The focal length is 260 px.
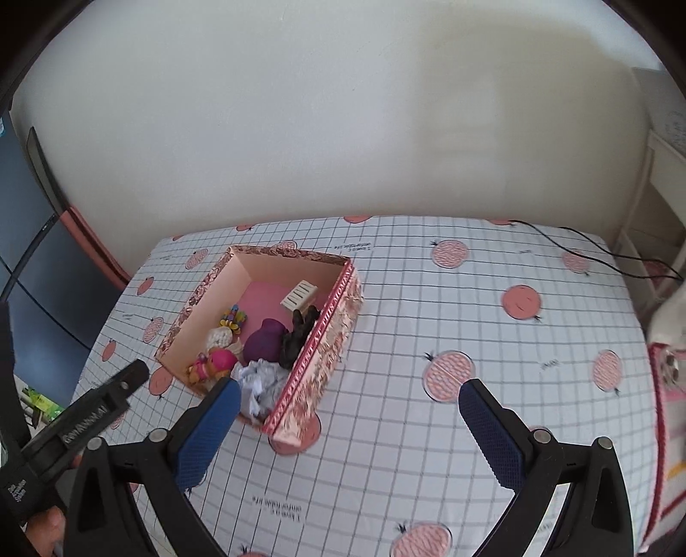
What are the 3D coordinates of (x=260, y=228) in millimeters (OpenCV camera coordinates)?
(-204, -157, 626)

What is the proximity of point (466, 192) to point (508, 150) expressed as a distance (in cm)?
13.4

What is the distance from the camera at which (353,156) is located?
479mm

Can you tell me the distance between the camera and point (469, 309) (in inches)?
14.54

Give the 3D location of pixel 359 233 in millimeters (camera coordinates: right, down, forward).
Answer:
(35, -116, 529)

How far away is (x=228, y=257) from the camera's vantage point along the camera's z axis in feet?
1.404

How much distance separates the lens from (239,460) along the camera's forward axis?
0.918 feet

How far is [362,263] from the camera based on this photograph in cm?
47.4

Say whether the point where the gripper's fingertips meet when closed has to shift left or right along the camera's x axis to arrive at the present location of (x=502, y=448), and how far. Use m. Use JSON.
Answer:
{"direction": "right", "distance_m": 0.052}

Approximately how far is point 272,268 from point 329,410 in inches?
9.61

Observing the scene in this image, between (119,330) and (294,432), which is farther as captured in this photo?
(119,330)

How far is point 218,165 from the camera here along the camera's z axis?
1.744ft

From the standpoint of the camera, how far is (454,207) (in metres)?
0.513

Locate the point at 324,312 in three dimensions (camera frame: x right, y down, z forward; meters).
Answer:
(-0.021, 0.025, 0.296)

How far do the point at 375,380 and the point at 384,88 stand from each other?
481mm

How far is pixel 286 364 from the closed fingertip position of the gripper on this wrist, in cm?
17.0

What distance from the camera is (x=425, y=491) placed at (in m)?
0.220

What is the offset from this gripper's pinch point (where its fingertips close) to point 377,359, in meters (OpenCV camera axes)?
(0.045, 0.056, 0.215)

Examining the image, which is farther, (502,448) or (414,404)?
(414,404)

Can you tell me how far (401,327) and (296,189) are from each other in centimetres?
38.6

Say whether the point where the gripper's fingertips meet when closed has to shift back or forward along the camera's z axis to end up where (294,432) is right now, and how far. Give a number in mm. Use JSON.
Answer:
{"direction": "forward", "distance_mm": 135}

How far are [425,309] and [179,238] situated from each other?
2.538 feet

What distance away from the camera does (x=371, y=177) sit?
1.660 ft

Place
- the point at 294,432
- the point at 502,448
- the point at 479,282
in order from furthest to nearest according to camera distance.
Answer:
1. the point at 479,282
2. the point at 294,432
3. the point at 502,448

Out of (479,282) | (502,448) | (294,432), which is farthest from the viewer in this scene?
(479,282)

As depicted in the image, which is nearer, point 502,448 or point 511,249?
point 502,448

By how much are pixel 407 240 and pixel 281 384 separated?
13.95 inches
